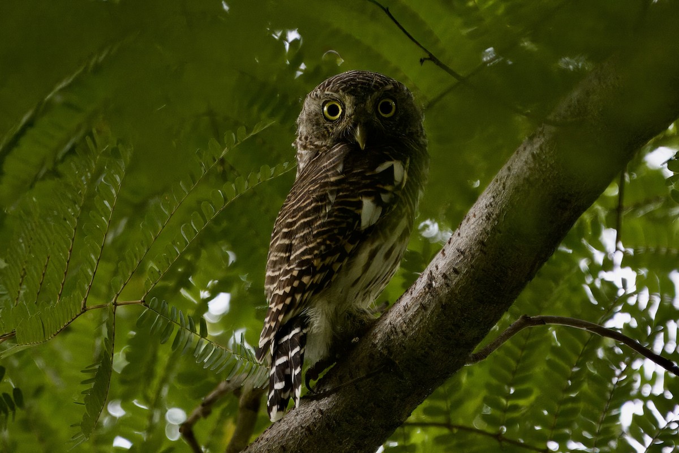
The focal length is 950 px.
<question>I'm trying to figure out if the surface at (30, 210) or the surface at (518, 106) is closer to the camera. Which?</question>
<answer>the surface at (518, 106)</answer>
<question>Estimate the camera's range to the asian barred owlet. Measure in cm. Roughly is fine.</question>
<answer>54 cm</answer>
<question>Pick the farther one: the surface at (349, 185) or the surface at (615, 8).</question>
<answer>the surface at (349, 185)</answer>
